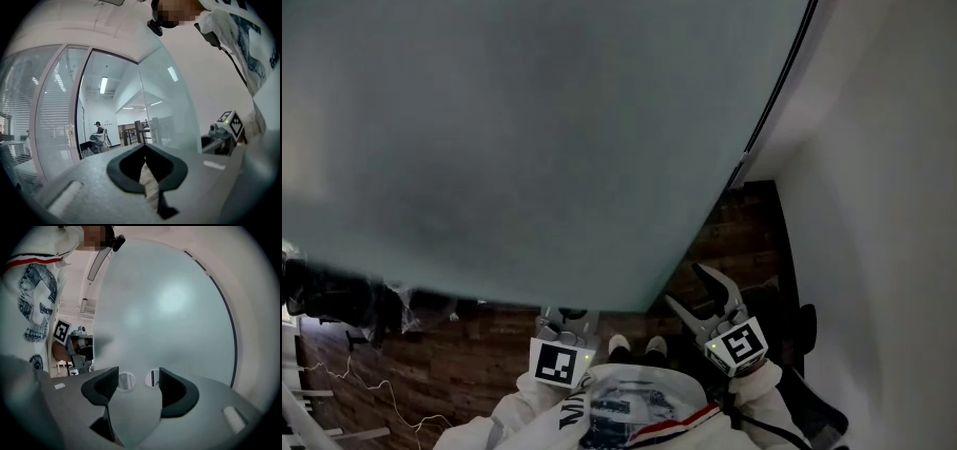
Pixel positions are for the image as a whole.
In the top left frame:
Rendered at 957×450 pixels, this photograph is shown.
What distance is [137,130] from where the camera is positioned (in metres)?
2.031

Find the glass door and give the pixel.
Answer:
(169, 109)

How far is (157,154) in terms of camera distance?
72 millimetres

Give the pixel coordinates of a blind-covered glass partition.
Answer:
[26,118]

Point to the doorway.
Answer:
(105, 122)

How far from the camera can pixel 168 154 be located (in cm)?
6.5
